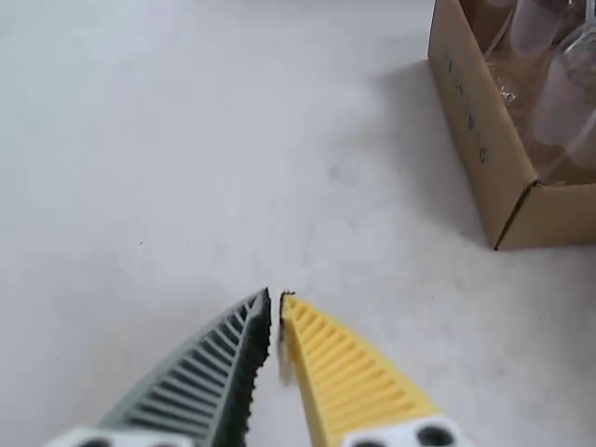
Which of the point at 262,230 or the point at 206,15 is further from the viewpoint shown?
the point at 206,15

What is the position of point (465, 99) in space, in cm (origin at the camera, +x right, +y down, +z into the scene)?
(8.6, -6.5, 21.8)

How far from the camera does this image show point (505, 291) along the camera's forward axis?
7.35 inches

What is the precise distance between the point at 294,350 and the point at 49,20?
385mm

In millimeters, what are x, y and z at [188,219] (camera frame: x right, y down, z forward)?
(-59, -3, 228)

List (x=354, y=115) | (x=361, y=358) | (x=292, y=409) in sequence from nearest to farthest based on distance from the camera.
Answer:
(x=361, y=358) < (x=292, y=409) < (x=354, y=115)

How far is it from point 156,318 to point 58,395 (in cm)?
5.1

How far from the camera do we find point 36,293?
0.213 metres

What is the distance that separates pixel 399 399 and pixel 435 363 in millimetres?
95

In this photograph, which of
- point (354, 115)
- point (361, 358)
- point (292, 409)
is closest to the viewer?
point (361, 358)

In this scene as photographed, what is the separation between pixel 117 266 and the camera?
0.710 ft

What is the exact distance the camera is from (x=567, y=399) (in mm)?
161

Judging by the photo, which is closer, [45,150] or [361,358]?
[361,358]

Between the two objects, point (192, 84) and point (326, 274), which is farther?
point (192, 84)

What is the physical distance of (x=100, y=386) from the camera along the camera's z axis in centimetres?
18.4

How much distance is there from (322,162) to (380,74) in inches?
3.28

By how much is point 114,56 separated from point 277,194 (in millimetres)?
191

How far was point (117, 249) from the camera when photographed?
0.730 feet

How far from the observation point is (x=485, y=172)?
0.198m

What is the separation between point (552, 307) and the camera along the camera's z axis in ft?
0.592

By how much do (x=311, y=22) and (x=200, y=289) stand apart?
0.729 ft

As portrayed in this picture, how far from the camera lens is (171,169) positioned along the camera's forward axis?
0.249 metres

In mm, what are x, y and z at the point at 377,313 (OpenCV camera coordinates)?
(35, 39, 188)
